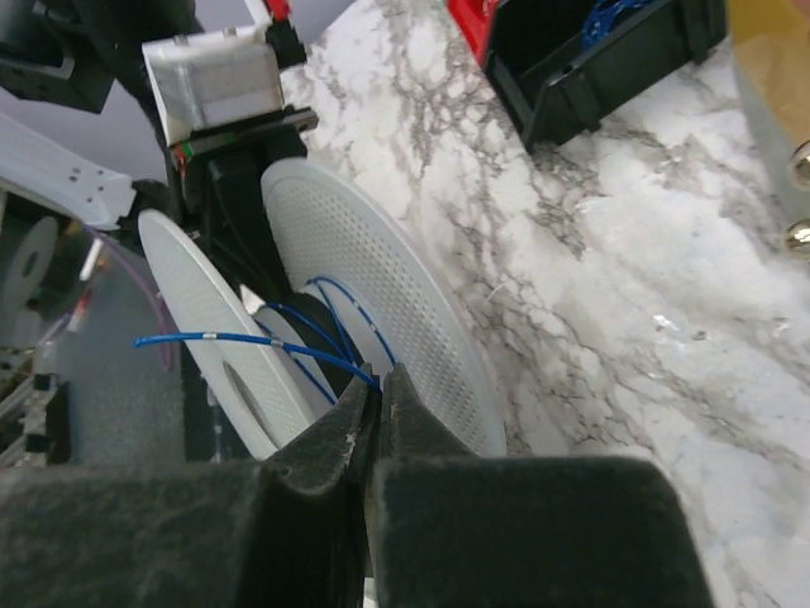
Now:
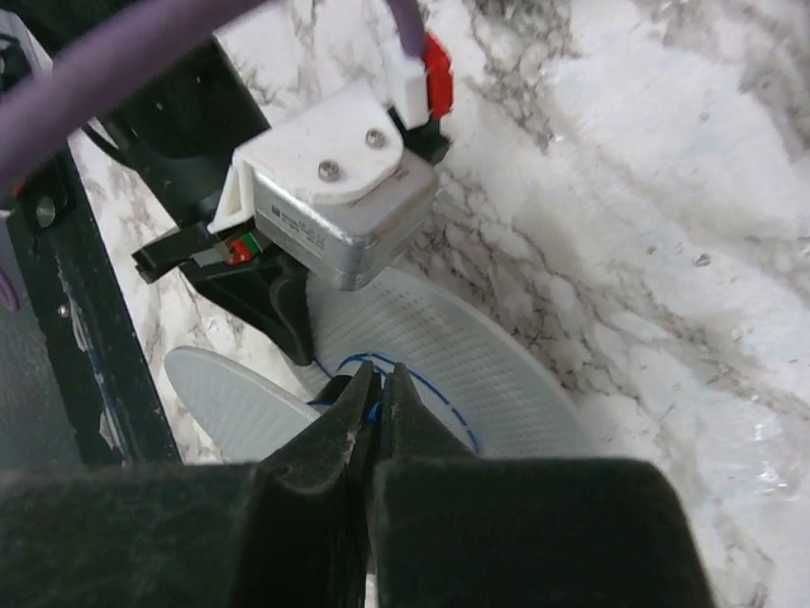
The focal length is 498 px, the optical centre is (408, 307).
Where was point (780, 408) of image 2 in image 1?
[772, 457]
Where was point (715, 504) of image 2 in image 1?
[723, 547]
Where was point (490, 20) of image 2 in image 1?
[543, 174]
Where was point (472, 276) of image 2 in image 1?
[521, 349]
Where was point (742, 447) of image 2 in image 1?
[743, 493]
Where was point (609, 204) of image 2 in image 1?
[626, 295]
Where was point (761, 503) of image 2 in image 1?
[765, 546]
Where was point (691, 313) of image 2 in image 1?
[693, 377]
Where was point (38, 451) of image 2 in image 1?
hidden
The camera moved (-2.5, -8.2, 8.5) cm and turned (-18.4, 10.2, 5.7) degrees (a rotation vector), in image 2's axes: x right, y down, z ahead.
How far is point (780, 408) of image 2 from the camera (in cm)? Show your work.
Same point in image 1: (772, 457)
Lens distortion: small
With the camera's turn undone = (772, 457) rotated by (18.4, -10.2, -5.7) degrees = (646, 258)
Shift in y = 258 - 408 = -150 px
Pixels from centre = 258 - 307 = -49 px
Depth = (focal length · move down - pixels from centre · move ahead) / shift = (498 · (-8.2) - (-49) · 8.5) / (-150) = (-4083.6 - (-416.5)) / (-150) = -3667.1 / (-150) = 24.4 cm
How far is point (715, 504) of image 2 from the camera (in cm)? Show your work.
Same point in image 1: (723, 547)
Lens distortion: small
With the camera's turn undone = (723, 547) rotated by (18.4, -10.2, -5.7) degrees = (602, 337)
Shift in y = 337 - 504 = -167 px
Pixels from centre = 337 - 307 = 30 px
Depth = (focal length · move down - pixels from centre · move ahead) / shift = (498 · (-8.2) - 30 · 8.5) / (-167) = (-4083.6 - 255) / (-167) = -4338.6 / (-167) = 26.0 cm
